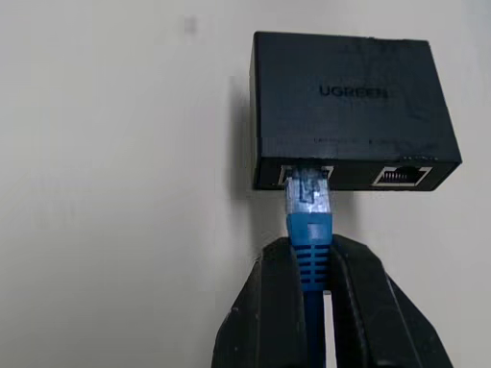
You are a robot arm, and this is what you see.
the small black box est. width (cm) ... 5.5
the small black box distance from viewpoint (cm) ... 10.2
